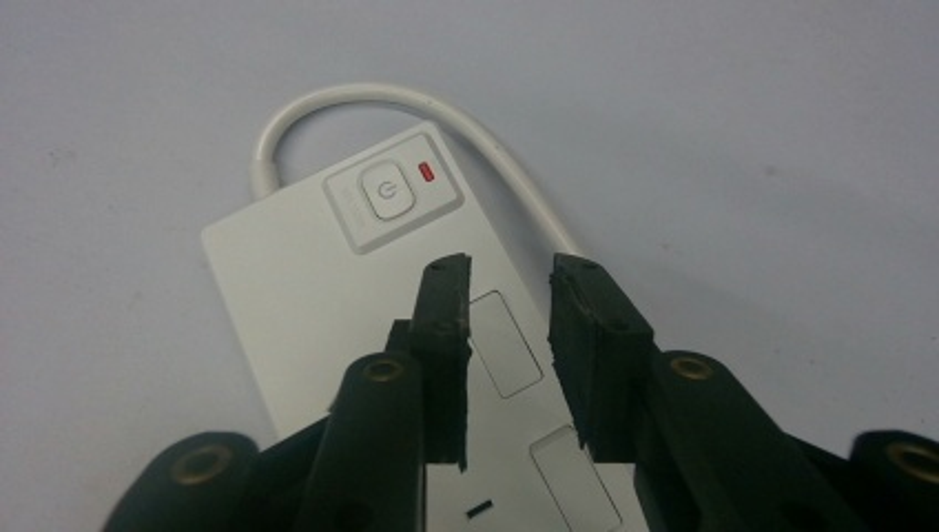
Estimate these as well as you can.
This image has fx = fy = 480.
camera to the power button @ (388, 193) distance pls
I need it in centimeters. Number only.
15

